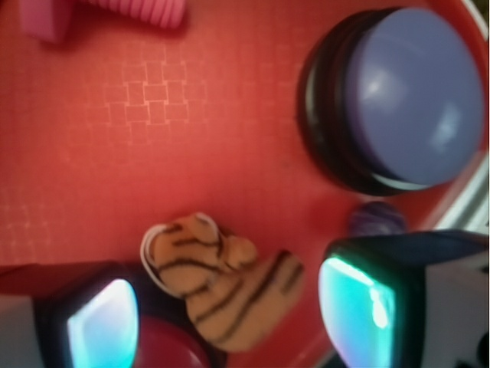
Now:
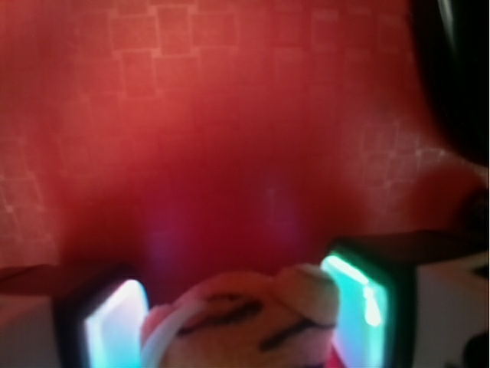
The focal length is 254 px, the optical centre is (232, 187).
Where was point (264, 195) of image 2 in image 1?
[224, 212]
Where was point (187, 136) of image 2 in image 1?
[182, 180]
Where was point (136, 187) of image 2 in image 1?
[154, 208]
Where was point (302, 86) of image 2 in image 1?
[241, 155]
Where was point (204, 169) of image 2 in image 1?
[190, 198]
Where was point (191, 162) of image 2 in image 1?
[184, 194]
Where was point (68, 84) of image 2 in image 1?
[122, 154]
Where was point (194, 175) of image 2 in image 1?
[186, 201]
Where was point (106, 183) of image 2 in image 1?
[137, 206]
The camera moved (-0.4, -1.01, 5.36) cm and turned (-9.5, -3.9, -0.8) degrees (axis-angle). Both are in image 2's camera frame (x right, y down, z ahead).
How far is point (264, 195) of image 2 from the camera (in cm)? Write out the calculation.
Match in image 1: (224, 212)
Lens distortion: small
With the camera's turn undone = (224, 212) rotated by (9.5, 3.9, 0.8) degrees = (241, 170)
Parallax in y = 170 - 195 = -25 px
Pixels from centre = 170 - 187 = -17 px
Depth = (focal length * move down - pixels from centre * move ahead) / parallax = (254 * (-1.01) - (-17) * 5.36) / (-25) = (-256.54 - (-91.12)) / (-25) = -165.42 / (-25) = 6.6 cm
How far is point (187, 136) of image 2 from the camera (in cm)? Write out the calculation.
Match in image 1: (182, 180)
Lens distortion: small
With the camera's turn undone = (182, 180) rotated by (9.5, 3.9, 0.8) degrees = (199, 137)
Parallax in x = 199 - 187 = 12 px
Pixels from centre = 199 - 232 = -33 px
Depth = (focal length * move right - pixels from centre * move ahead) / parallax = (254 * (-0.4) - (-33) * 5.36) / 12 = (-101.6 - (-176.88)) / 12 = 75.28 / 12 = 6.3 cm
